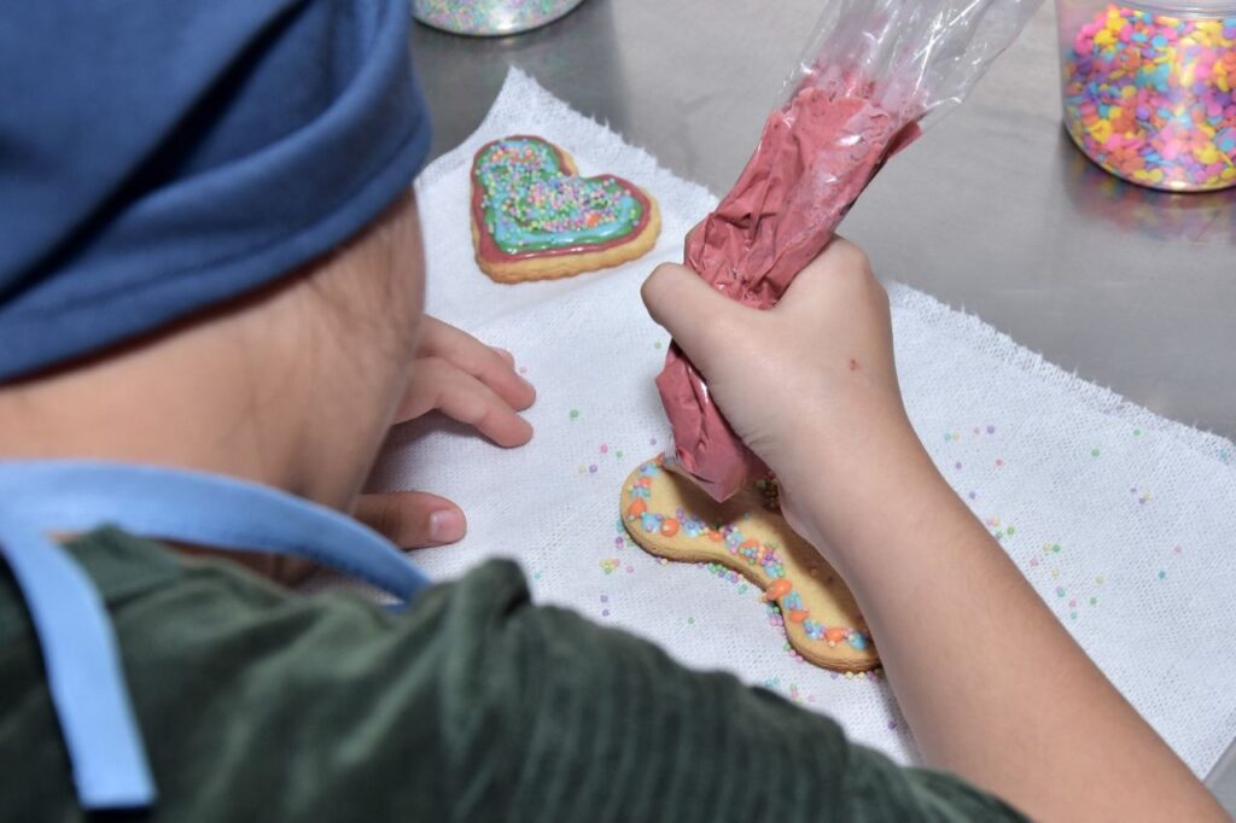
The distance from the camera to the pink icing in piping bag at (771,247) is 25 inches.
